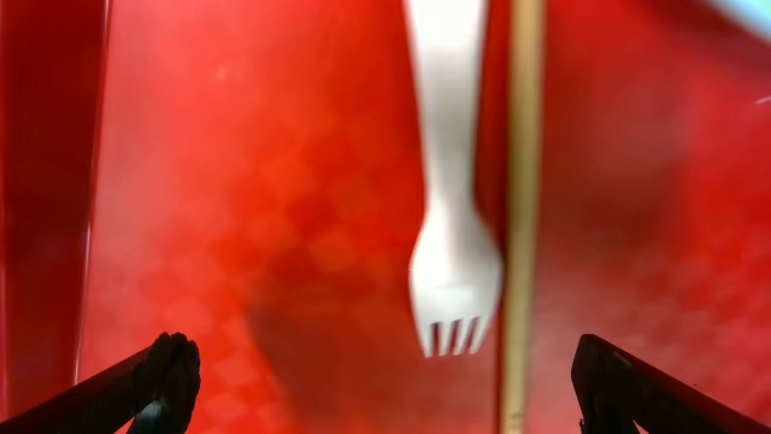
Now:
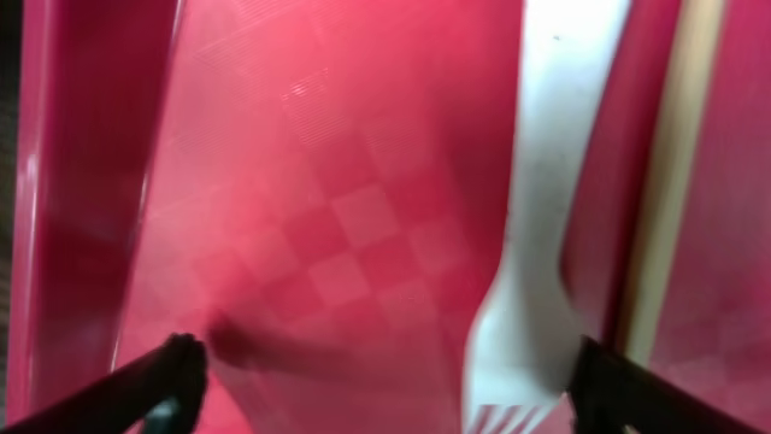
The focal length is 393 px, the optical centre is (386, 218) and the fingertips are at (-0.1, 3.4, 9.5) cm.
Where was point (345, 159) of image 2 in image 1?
[266, 130]
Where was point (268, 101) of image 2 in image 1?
[193, 87]
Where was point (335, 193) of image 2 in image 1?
[261, 160]
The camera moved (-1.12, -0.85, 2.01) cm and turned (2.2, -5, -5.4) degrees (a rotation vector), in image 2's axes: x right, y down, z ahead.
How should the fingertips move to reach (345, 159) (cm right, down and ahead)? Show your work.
In image 1: (266, 130)
Lens distortion: small
Without the rotation = (266, 130) rotated by (-2.2, 5, 5.4) degrees = (311, 138)
Shift in x = 311 - 345 = -34 px
Pixels from centre = 311 - 386 = -75 px
Depth = (focal length * move right - pixels from centre * move ahead) / shift = (393 * (-1.12) - (-75) * 2.01) / (-34) = (-440.16 - (-150.75)) / (-34) = -289.41 / (-34) = 8.5 cm
Right of the camera = (x - centre x) * depth / focal length = (345 - 386) * 8.5 / 393 = -0.9 cm
Down from the camera = (y - centre y) * depth / focal length = (159 - 218) * 8.5 / 393 = -1.3 cm
Offset = (right, down, depth) - fingertips = (-0.9, -1.3, 8.5) - (-0.1, 3.4, 9.5) = (-0.8, -4.7, -1.0) cm
If I closed now, would that point be between the fingertips? no
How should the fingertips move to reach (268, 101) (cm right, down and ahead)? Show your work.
In image 1: (193, 87)
Lens distortion: small, but there's too little parallax to triangulate reliably
Depth by eye ~ 8.0 cm
Right of the camera = (x - centre x) * depth / focal length = (268 - 386) * 8.0 / 393 = -2.4 cm
Down from the camera = (y - centre y) * depth / focal length = (101 - 218) * 8.0 / 393 = -2.4 cm
Offset = (right, down, depth) - fingertips = (-2.4, -2.4, 8.0) - (-0.1, 3.4, 9.5) = (-2.3, -5.8, -1.5) cm
If I closed now, would that point be between the fingertips? no
